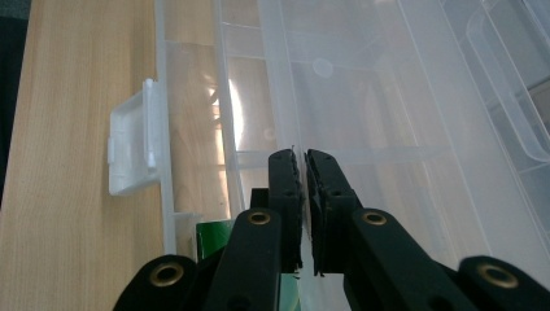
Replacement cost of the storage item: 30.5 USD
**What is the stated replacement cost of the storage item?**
The stated replacement cost is 30.5 USD.

**camera to the spot at pixel (257, 198) distance pls**
About 9.0 cm.

**Guess how far the spot at pixel (397, 235) is from the lens.**
About 6.4 cm.

**Depth-wise, which is further back, the latch at (132, 147) or the spot at pixel (411, 296)?**
The latch at (132, 147).

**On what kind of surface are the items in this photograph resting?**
The items are resting on a light brown surface with a wood-grain appearance.

**Estimate how far from the lens the spot at pixel (153, 254) is.**
About 23.5 cm.

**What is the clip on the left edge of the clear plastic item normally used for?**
It is normally used to fasten a lid securely shut.

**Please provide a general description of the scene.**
A black two-fingered gripper with brass-coloured fittings extends into view from the bottom of the image. Beneath it lies a clear plastic item with straight dividing lines and a pale latch on its left side, resting on a wood-grain surface. A small green object is partly visible behind the gripper.

